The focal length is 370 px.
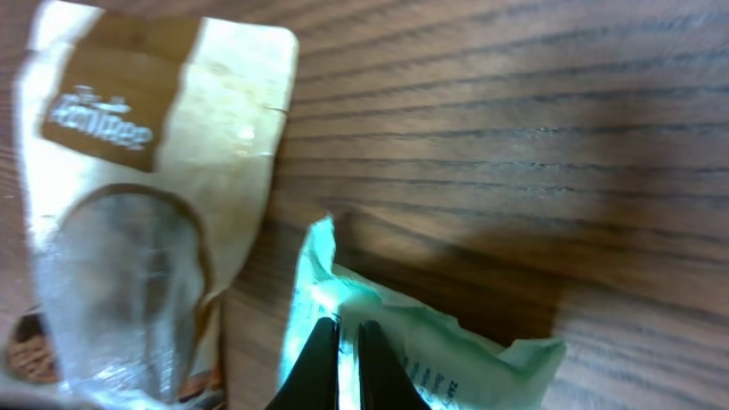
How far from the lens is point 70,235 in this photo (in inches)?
6.43

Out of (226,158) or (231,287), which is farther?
(231,287)

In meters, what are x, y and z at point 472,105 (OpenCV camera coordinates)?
(0.030, -0.027, 0.101)

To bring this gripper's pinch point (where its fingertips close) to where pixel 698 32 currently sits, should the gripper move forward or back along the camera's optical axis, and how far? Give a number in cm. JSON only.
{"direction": "back", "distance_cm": 1.9}

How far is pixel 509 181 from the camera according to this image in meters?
0.099

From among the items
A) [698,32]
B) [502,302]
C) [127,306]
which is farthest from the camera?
[127,306]

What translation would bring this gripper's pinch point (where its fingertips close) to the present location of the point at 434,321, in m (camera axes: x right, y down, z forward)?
(0.021, -0.002, 0.009)

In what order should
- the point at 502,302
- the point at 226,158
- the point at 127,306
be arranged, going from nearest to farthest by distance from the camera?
the point at 502,302
the point at 226,158
the point at 127,306

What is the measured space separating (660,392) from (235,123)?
148 millimetres

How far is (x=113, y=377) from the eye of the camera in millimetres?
165

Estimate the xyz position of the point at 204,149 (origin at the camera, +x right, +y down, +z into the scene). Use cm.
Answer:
(-5.9, -2.0, 13.8)

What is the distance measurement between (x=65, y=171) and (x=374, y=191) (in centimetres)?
13.7

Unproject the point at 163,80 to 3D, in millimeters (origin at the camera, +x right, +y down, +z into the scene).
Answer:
(-77, -48, 143)

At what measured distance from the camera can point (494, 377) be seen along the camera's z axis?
0.094m

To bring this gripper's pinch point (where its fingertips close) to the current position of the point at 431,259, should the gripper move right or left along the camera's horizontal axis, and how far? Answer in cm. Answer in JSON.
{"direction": "right", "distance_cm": 2.2}

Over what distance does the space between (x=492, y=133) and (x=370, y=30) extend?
4.9 centimetres

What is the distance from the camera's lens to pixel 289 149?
5.36 inches

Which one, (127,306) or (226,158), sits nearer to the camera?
(226,158)

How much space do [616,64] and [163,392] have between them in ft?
0.662

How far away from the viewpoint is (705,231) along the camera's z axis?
0.263 ft

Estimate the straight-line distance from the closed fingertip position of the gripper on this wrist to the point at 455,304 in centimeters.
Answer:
3.5

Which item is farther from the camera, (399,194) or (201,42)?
(201,42)

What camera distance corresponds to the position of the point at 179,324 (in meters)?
0.158

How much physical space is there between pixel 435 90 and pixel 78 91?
0.152 m

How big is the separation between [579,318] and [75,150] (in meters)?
0.191

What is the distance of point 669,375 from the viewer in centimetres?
8.8

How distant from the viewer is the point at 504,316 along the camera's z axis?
0.349ft
